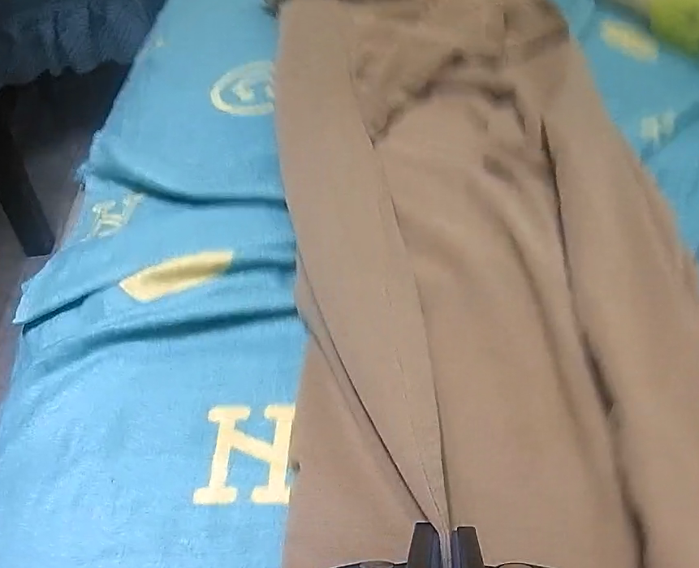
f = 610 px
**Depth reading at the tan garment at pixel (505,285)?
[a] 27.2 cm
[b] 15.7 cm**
a

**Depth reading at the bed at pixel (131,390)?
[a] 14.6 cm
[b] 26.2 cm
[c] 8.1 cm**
b

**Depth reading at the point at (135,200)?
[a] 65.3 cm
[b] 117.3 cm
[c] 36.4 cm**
c

